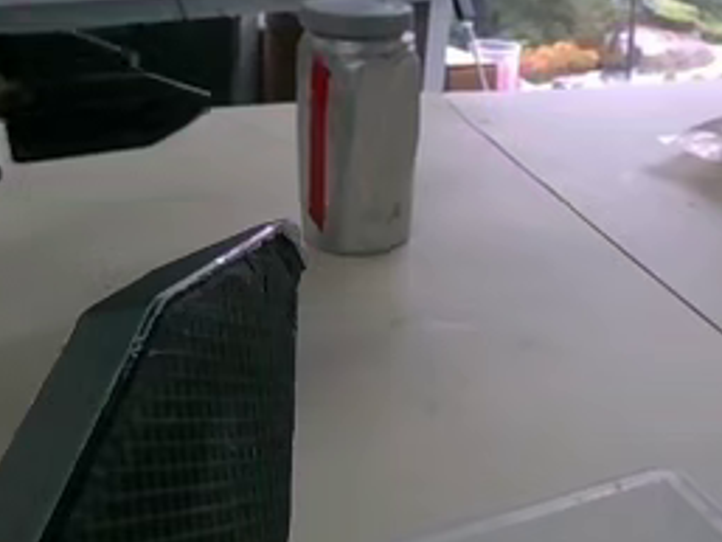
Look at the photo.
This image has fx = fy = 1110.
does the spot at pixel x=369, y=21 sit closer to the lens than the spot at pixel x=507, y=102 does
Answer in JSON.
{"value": true}

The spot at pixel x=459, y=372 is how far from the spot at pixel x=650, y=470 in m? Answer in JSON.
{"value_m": 0.087}

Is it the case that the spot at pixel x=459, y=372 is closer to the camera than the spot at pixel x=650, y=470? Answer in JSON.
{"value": false}

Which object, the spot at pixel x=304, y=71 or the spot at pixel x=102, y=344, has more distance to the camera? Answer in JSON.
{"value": "spot at pixel x=304, y=71"}

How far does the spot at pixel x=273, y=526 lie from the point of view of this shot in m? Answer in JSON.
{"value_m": 0.091}

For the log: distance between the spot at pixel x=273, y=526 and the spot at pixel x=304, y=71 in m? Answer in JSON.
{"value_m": 0.427}

